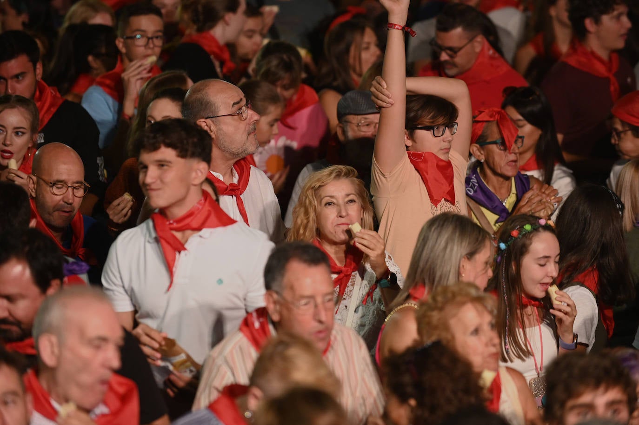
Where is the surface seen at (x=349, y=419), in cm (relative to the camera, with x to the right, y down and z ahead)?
(12, 81, 667)

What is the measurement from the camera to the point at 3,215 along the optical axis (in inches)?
301

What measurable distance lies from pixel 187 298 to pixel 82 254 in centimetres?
215

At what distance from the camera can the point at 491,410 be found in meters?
6.15

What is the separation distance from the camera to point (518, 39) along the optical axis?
620 inches

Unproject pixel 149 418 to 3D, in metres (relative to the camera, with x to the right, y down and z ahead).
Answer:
(-0.66, 0.80, 6.59)

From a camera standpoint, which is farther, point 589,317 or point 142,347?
point 589,317

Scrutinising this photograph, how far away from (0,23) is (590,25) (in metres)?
5.36

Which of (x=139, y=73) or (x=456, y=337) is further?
(x=139, y=73)

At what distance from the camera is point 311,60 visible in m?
15.5

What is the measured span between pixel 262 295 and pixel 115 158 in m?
4.84

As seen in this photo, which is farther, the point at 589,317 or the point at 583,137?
the point at 583,137

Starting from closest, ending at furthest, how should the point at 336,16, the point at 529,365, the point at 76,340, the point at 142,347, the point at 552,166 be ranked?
the point at 76,340 < the point at 142,347 < the point at 529,365 < the point at 552,166 < the point at 336,16

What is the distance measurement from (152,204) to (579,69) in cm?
672

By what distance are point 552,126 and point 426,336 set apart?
5.35 meters

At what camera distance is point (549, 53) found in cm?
1471

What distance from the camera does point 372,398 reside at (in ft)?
22.5

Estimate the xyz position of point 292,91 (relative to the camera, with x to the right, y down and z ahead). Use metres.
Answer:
(-0.20, -0.90, 12.69)

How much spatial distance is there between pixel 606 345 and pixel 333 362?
327 centimetres

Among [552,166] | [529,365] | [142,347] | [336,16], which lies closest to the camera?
[142,347]

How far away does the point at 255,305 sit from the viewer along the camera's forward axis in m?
7.40

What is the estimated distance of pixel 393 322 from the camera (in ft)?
23.8

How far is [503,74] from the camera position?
13039mm
